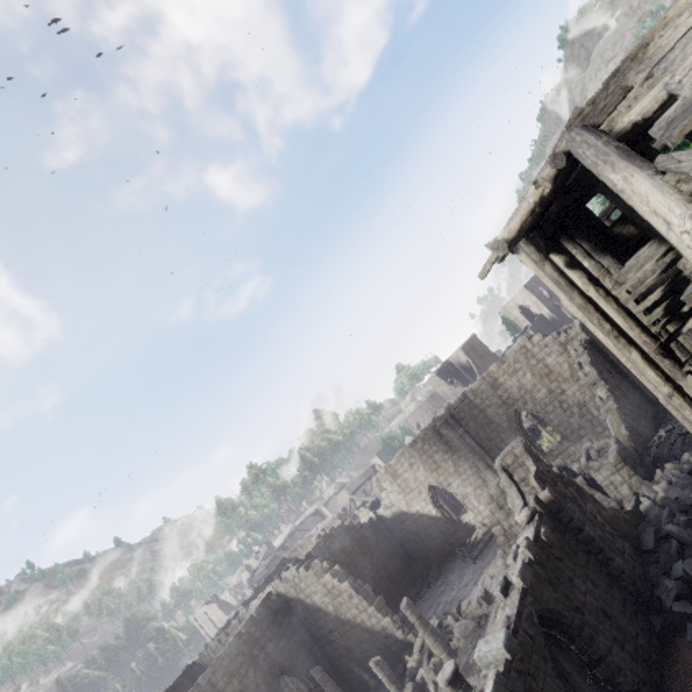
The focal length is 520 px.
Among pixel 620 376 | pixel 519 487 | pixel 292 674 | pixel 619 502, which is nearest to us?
pixel 519 487

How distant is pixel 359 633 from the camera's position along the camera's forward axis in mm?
28884

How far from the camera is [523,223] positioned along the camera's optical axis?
30.9 ft

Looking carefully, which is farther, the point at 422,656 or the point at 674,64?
the point at 422,656

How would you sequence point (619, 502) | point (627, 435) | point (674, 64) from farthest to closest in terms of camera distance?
1. point (627, 435)
2. point (619, 502)
3. point (674, 64)

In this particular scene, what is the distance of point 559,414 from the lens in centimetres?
2998

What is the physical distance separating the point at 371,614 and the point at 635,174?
26.6m

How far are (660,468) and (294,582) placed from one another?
1953cm

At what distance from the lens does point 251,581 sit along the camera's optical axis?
77.0m

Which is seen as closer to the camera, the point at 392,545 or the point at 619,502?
the point at 619,502

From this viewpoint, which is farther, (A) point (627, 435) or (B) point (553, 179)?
(A) point (627, 435)

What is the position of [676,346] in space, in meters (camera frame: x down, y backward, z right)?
(-0.03, -12.73, 8.31)

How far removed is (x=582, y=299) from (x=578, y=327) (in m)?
20.2

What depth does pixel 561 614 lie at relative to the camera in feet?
41.5

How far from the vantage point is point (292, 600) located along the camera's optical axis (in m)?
30.9

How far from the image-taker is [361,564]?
118ft

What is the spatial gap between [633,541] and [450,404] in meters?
16.9

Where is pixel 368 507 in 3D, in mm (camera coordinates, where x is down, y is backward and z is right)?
(11047, -38885, 1783)

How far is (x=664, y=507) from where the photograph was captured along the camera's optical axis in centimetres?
1748

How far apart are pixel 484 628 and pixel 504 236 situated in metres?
19.8

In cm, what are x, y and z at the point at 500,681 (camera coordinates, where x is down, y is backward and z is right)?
(600, -1033, 289)

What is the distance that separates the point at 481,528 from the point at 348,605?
953cm

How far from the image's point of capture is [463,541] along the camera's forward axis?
35896 mm
